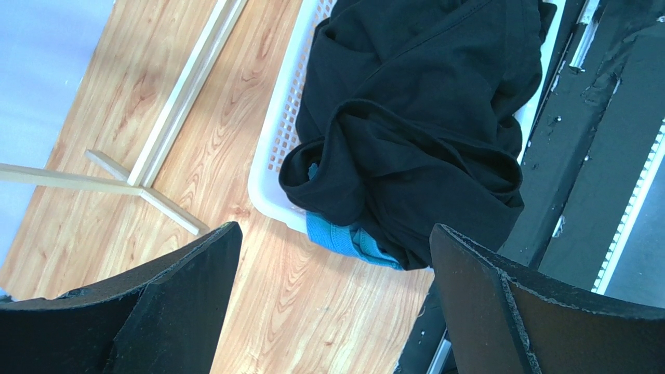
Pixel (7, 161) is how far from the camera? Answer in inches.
The camera is 22.6 inches from pixel (7, 161).
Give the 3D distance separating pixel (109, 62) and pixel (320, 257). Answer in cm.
approx 53.3 centimetres
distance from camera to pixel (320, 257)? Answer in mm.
Somewhere near 461 millimetres.
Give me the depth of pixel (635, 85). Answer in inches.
15.0 inches or so.
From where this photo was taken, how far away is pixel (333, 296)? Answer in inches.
It's roughly 17.7 inches from the lens.
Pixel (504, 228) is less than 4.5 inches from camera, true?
No
